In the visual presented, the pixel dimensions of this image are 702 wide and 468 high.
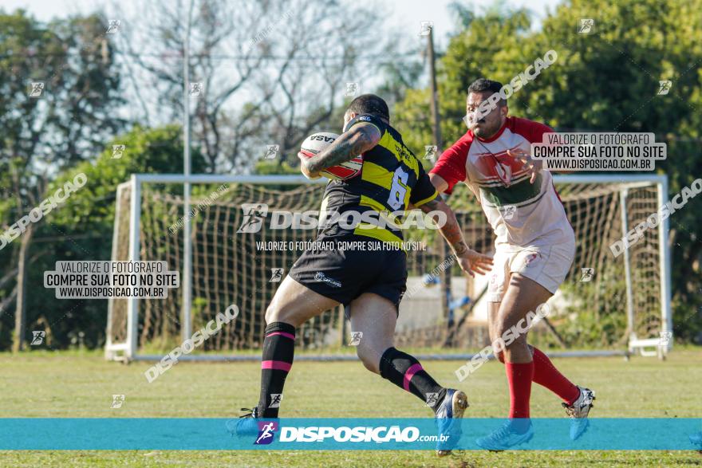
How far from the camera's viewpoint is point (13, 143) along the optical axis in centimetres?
2809

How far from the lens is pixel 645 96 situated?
20.0 metres

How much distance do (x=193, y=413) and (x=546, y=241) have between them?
3.42 m

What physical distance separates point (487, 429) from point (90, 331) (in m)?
14.2

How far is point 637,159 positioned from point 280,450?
24.1 ft

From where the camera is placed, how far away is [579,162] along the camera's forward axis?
24.8ft

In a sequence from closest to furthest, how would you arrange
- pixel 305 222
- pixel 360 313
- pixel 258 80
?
pixel 360 313 → pixel 305 222 → pixel 258 80

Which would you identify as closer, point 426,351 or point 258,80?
point 426,351

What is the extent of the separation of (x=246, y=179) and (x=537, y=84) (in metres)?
8.45

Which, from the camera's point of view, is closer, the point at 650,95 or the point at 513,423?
the point at 513,423

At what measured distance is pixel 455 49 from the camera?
826 inches

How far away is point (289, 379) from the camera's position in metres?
11.4

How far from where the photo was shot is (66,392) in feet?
31.4

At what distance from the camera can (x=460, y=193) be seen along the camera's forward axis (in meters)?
16.6

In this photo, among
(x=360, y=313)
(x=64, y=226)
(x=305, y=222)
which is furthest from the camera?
(x=64, y=226)

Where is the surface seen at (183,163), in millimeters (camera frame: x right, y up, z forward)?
(-3768, 1601, 21625)

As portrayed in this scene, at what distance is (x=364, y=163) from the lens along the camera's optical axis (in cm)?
533

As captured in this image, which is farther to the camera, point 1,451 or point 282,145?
point 282,145

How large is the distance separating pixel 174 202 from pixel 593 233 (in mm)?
7204

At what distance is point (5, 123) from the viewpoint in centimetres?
2834

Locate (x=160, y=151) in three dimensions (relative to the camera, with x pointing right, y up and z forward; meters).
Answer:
(-4.19, 1.81, 21.14)

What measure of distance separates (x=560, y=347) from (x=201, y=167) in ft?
32.5

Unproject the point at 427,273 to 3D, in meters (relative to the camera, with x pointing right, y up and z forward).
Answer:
(1.38, -0.71, 17.19)
